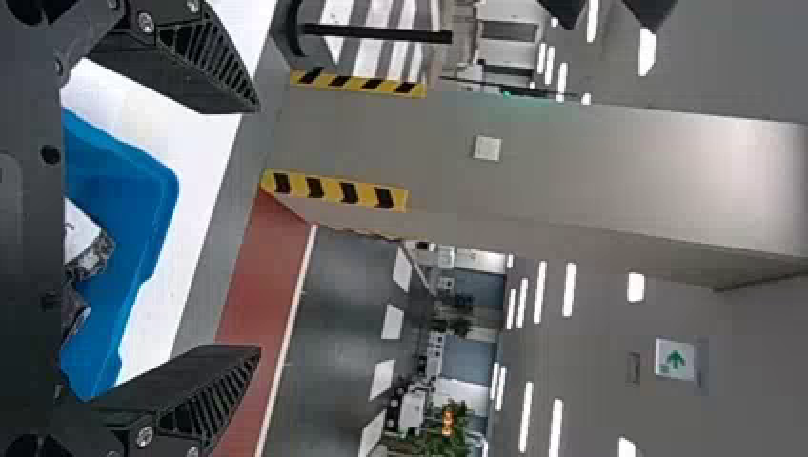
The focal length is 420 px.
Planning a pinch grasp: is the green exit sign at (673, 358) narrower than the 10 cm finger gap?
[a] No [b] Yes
a
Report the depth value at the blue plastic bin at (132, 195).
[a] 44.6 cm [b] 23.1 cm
a
